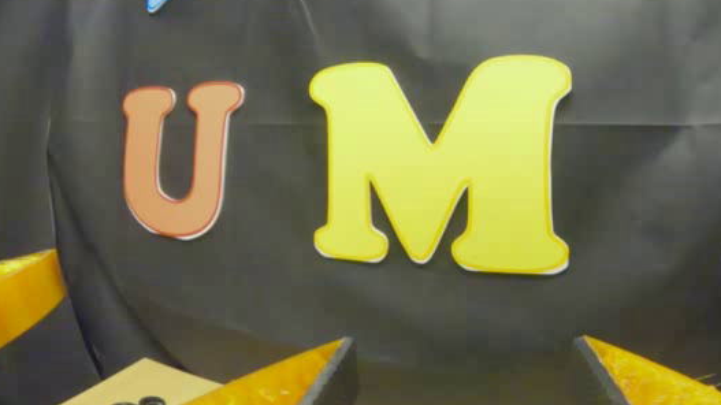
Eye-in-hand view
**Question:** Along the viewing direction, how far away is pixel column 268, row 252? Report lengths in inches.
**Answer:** 25.5 in or so.

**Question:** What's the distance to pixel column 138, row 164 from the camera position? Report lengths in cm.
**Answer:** About 74.2 cm from the camera.

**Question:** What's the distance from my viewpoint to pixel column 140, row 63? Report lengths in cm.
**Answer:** About 75.2 cm from the camera.

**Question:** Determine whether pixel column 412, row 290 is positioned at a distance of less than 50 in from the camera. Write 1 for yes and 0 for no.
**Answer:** 1

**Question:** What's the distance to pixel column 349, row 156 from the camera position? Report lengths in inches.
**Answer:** It's roughly 23.1 in from the lens.

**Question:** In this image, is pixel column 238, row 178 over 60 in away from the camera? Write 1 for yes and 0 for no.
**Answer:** 0

